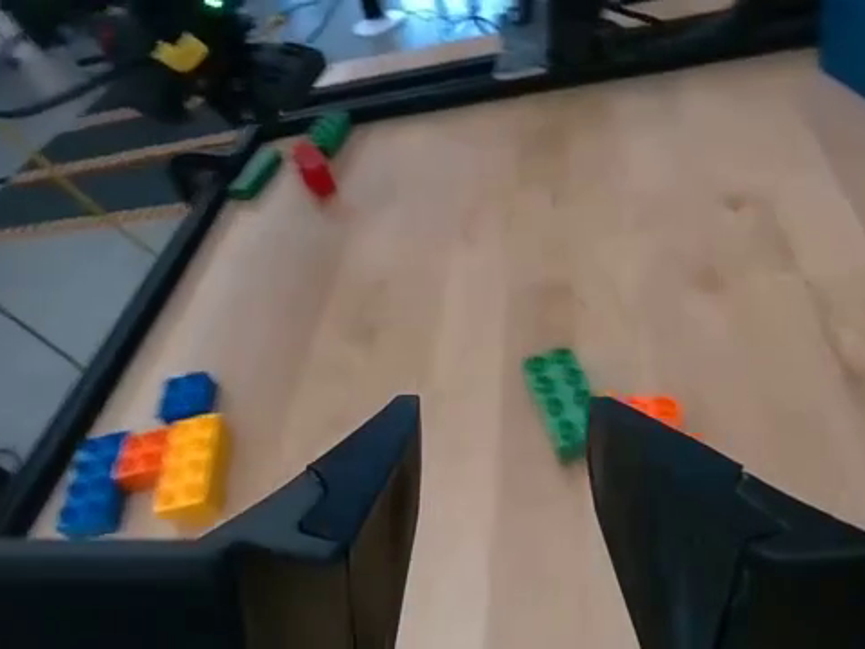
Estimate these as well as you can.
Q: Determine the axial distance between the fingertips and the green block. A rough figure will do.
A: 0.19 m
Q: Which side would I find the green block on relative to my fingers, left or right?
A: right
